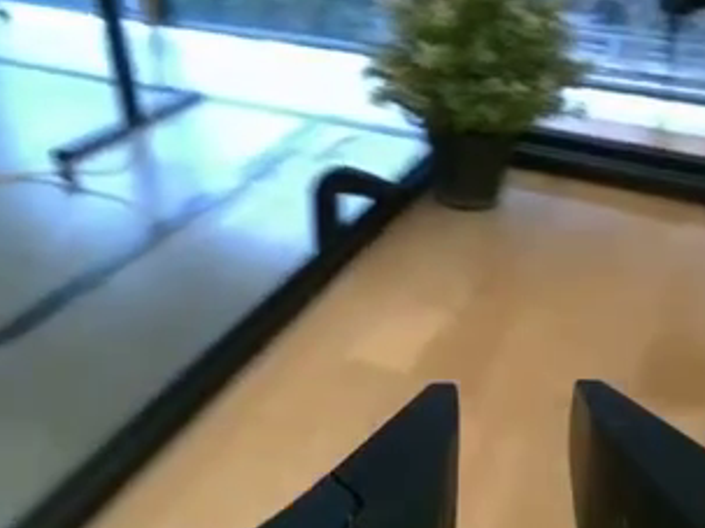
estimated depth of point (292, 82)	315 cm
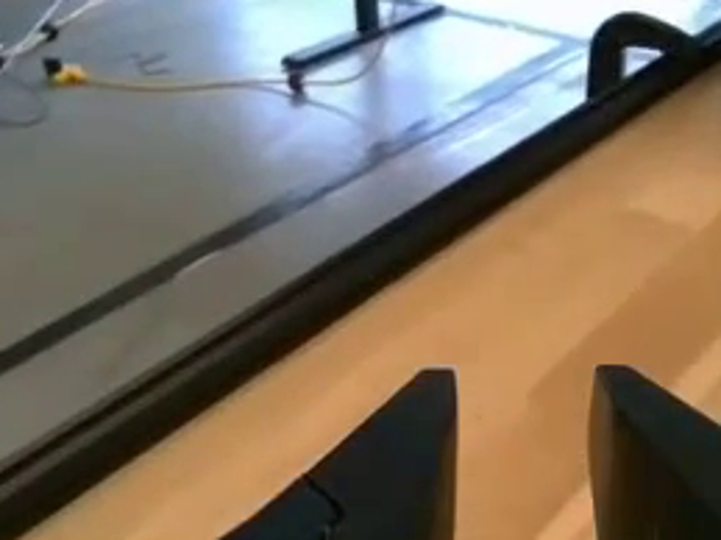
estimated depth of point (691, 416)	9 cm
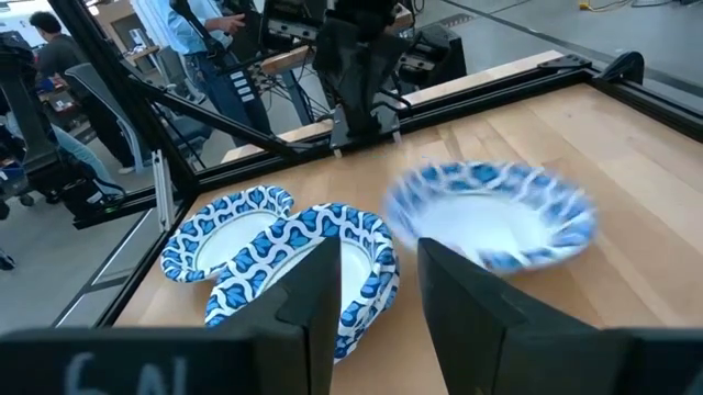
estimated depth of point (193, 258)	49 cm
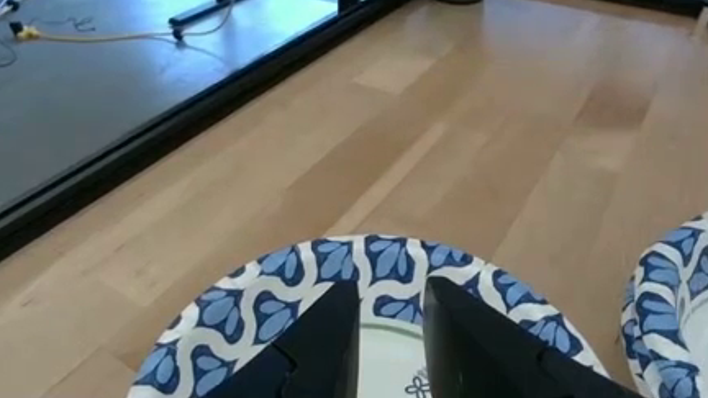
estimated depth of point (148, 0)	264 cm
